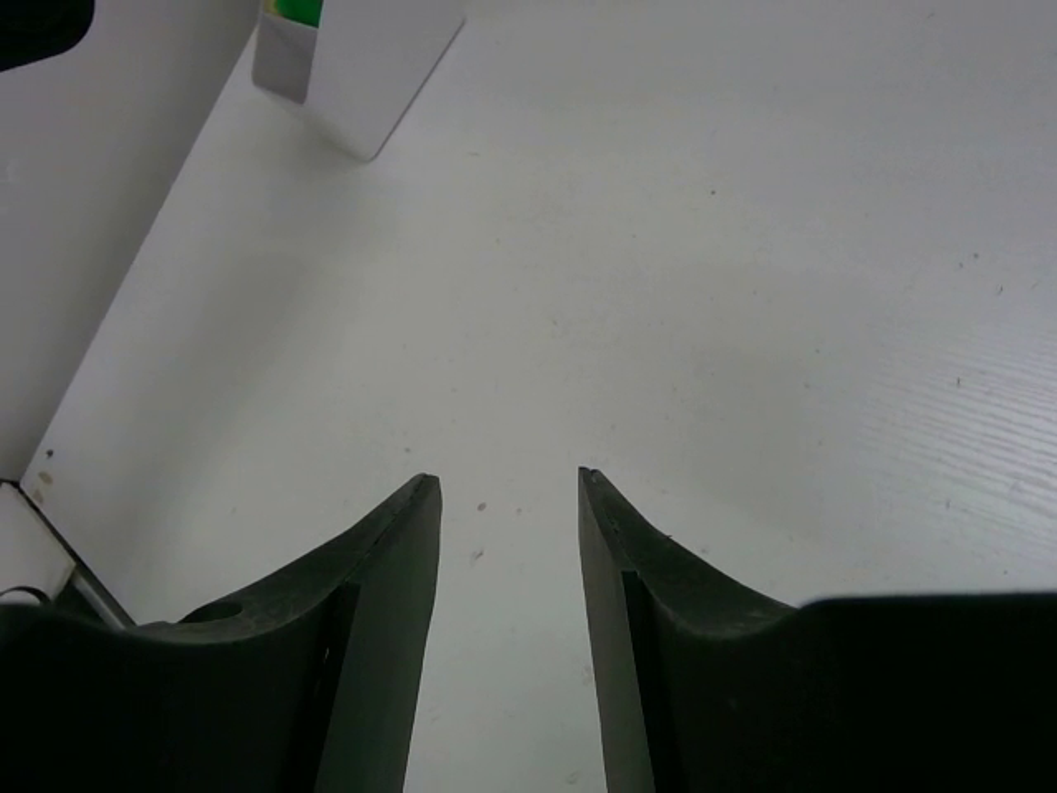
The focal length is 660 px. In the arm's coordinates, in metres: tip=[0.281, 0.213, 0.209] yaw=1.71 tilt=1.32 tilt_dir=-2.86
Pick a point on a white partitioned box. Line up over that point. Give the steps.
White partitioned box: at (350, 73)
Going straight down, the gripper lands at: (718, 583)
Offset right in the image ≈ -0.198 m
Offset up in the image ≈ 0.362 m
Image right, in the arm's axes = (cos(yaw), sin(yaw)) = (cos(1.71), sin(1.71)) = (-0.139, 0.990)
Image up, in the arm's axes = (-sin(yaw), cos(yaw)) = (-0.990, -0.139)
Move = offset right × image right + offset up × image up = -0.198 × (-0.139, 0.990) + 0.362 × (-0.990, -0.139) = (-0.331, -0.246) m
New position = tip + move = (0.281, 0.213) + (-0.331, -0.246) = (-0.050, -0.033) m
Distance to move = √((-0.331)² + (-0.246)²) = 0.412 m
Lined up already (within 0.02 m)? 0.412 ≥ 0.02, so no
